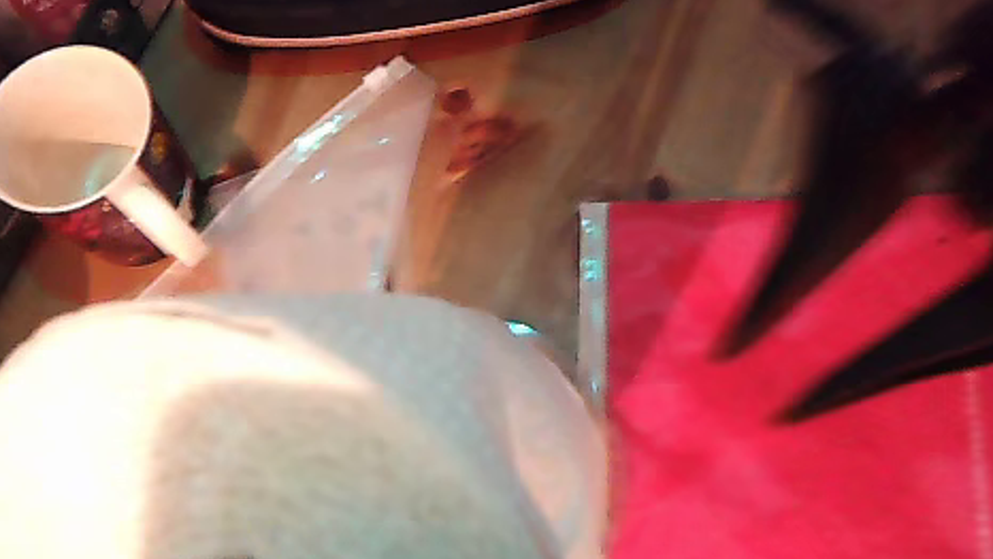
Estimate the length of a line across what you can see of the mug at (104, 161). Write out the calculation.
Real span ≈ 7.6 cm
Edge pixels: (64, 233), (146, 88)
Span in pixels = √((146 - 64)² + (233 - 88)²) = 167 px
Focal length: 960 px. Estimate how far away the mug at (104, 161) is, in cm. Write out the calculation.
Depth = focal length · real span / span in pixels = 960 · 7.6 / 167 = 43.7 cm
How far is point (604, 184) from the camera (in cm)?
46.2
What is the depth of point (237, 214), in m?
0.49
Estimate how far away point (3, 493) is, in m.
0.10
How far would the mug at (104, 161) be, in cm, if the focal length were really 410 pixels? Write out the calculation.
Depth = focal length · real span / span in pixels = 410 · 7.6 / 167 = 18.7 cm
